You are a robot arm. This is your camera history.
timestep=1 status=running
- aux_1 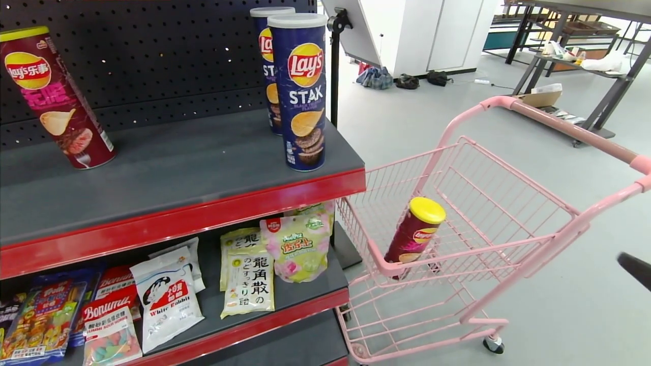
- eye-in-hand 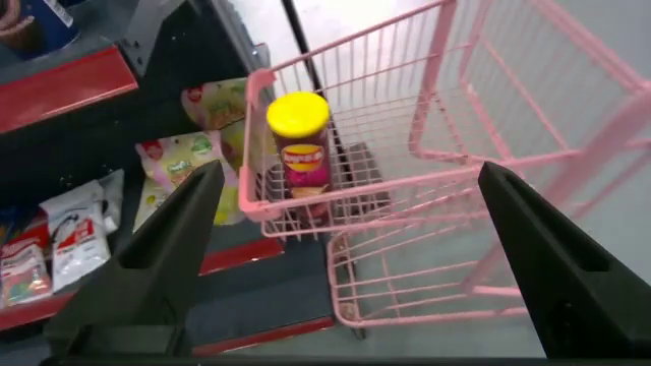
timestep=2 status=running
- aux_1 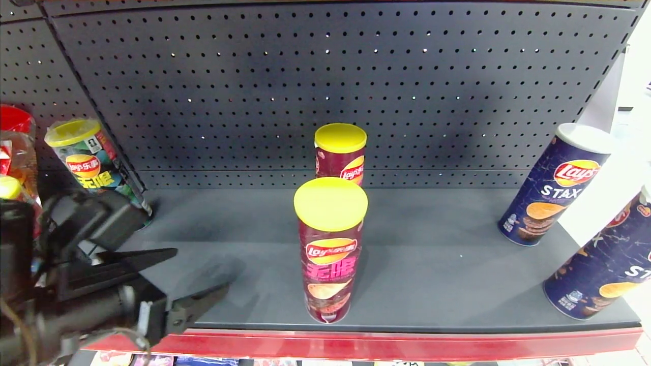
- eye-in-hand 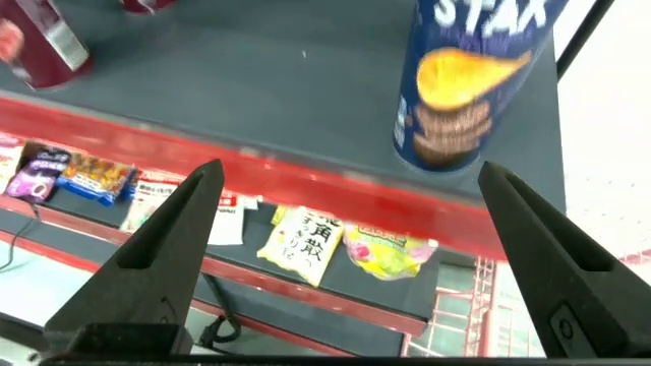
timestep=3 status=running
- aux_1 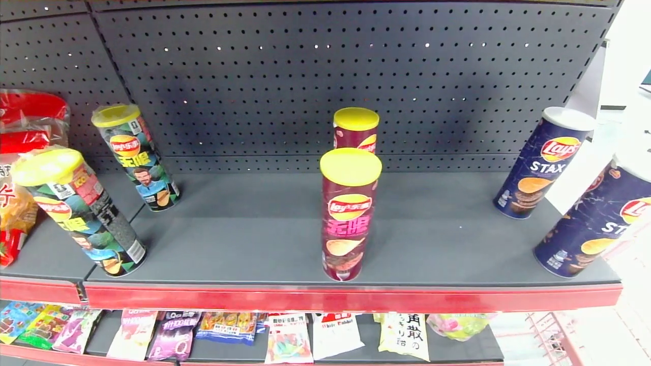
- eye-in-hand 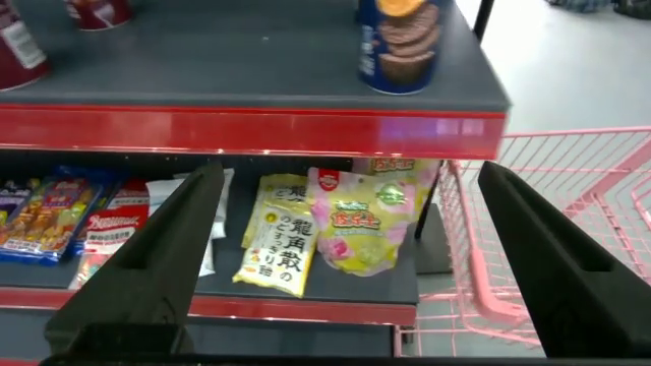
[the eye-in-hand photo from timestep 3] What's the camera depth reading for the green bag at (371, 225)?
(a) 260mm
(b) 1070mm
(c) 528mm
c
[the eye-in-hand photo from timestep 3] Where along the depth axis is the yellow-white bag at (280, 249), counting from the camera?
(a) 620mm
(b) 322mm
a
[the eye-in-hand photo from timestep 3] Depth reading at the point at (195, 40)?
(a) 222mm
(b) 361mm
b
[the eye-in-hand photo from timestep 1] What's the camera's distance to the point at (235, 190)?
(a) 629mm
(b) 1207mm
a
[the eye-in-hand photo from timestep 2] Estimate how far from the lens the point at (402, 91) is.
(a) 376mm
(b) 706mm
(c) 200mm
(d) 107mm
c
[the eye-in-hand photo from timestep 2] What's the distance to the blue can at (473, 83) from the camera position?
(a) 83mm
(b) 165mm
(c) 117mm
b
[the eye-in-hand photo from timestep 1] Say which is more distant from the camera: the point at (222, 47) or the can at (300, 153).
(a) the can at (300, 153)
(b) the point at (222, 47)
b
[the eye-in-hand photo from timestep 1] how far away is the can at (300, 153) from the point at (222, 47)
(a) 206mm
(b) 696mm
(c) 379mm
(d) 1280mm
c
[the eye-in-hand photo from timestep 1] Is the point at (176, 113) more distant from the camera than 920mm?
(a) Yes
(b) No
b
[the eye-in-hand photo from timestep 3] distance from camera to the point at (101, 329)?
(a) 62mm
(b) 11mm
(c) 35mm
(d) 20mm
a
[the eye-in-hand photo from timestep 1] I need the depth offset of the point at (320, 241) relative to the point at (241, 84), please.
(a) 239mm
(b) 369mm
b
